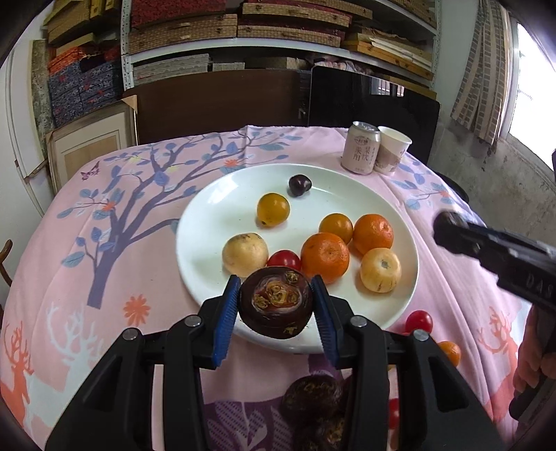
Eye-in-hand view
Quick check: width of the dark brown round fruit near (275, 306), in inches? Around 1.5 in across.
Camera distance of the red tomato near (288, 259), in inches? 7.1 in or so.
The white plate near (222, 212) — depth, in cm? About 25.2 cm from the camera.
